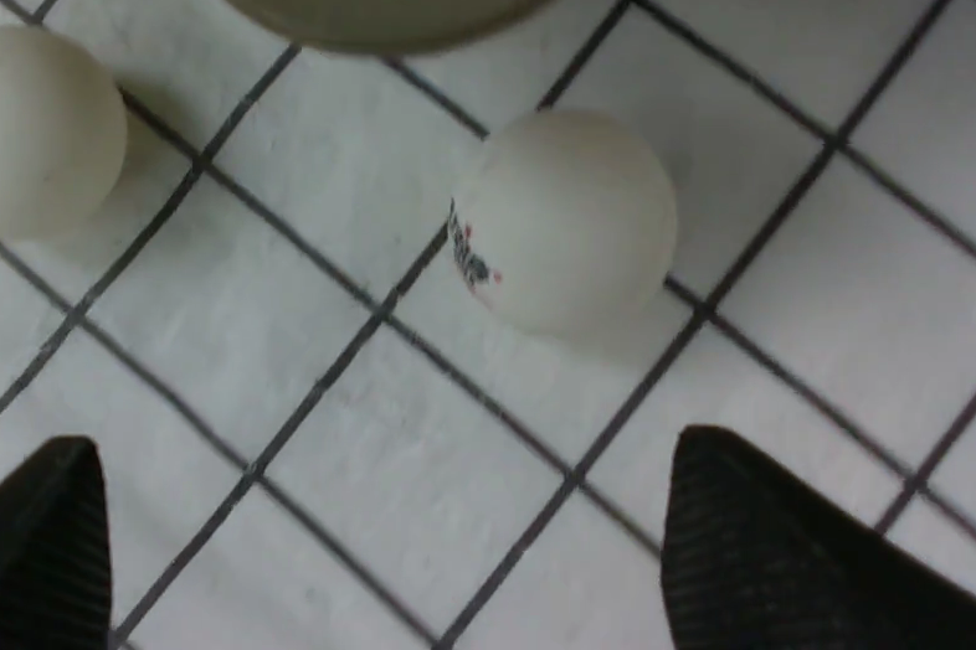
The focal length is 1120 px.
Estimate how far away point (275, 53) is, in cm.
23.2
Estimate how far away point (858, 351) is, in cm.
21.4
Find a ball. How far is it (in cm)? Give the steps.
Pixel: (15, 124)
Edge pixels: (15, 26), (15, 238)
Size in pixels = 238 − 26 = 212 px
Physical size ≈ 3.9 cm
Distance from the camera = focal length × physical size ÷ size in pixels = 1120 × 3.9 ÷ 212 = 20.6 cm
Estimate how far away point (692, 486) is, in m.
0.109
